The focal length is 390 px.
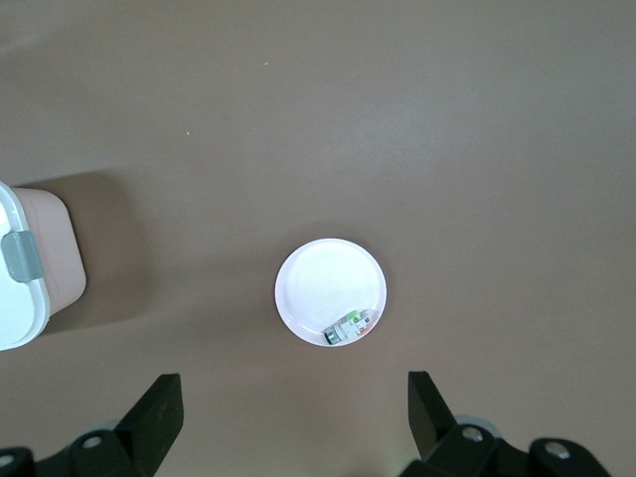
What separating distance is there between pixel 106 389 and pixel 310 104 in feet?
2.009

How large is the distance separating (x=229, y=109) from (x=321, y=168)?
0.175 meters

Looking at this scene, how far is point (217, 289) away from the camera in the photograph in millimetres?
656

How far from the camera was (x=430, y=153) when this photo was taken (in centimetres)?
61.9

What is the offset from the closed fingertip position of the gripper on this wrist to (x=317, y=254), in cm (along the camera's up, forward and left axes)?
(3.5, 47.3, -0.6)

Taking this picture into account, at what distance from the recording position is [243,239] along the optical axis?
0.644 metres

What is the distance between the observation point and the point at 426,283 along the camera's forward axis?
64.9 cm

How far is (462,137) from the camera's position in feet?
2.016

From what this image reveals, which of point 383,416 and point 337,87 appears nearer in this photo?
point 337,87

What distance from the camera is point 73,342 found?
2.211ft

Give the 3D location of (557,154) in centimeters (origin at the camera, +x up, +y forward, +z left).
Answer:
(13.8, 61.6, -38.4)

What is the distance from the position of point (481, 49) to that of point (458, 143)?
14.7cm

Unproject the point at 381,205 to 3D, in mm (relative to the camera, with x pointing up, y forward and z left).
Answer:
(57, 632, -99)

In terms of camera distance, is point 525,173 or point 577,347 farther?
point 577,347

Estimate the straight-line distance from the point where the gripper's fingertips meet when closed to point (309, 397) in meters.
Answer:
0.562

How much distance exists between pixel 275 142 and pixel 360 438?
541 millimetres

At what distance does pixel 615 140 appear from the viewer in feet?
2.005

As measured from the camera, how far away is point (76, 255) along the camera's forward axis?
0.627 metres

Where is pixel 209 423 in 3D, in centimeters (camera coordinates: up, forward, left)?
(-33.3, 69.2, 20.2)

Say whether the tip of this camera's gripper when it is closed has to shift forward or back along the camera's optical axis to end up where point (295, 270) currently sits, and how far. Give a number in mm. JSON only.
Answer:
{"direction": "forward", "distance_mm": 479}

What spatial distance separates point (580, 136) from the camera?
61.1 centimetres

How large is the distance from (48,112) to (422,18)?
24.26 inches

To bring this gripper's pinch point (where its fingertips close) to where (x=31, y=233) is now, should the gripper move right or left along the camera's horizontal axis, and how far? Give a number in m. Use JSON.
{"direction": "left", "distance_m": 0.369}

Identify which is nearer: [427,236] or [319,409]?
[427,236]

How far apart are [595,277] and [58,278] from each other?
854 millimetres
